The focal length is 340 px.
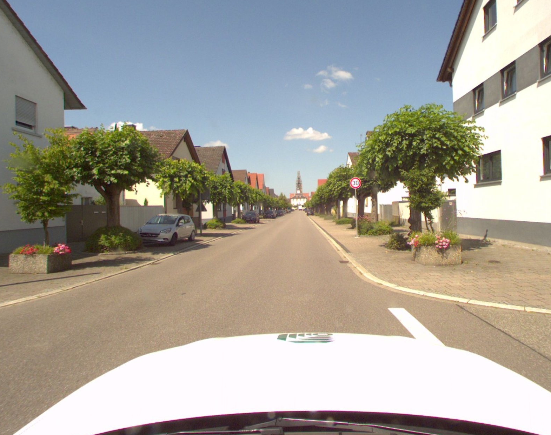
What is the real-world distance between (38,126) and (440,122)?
50.7ft

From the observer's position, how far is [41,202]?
9.79m

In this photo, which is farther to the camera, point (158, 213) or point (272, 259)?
point (158, 213)

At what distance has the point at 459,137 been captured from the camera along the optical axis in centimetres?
982

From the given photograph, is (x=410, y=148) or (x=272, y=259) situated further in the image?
(x=272, y=259)

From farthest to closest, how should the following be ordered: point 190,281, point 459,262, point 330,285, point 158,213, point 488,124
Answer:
point 158,213 > point 488,124 > point 459,262 > point 190,281 > point 330,285

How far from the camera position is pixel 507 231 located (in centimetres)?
1159

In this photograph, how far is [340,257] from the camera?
11.6 metres

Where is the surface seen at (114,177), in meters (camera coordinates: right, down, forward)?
(-5.76, -1.44, 12.73)

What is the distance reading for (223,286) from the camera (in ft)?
23.6

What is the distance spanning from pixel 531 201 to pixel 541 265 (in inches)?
133

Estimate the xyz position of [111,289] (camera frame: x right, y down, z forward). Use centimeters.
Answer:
(-361, 156, 795)

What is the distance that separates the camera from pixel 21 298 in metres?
7.39

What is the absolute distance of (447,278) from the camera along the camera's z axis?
724 cm

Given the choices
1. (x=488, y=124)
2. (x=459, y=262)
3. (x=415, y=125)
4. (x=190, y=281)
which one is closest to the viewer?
(x=190, y=281)

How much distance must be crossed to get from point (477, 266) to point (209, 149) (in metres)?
43.0

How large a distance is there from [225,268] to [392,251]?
19.2ft

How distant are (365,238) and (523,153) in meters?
8.59

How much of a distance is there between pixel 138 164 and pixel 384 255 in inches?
371

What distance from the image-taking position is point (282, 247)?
49.0 ft

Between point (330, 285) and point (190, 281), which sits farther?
point (190, 281)

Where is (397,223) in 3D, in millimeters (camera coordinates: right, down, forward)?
(9545, 430, 25891)

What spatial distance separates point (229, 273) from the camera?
889cm
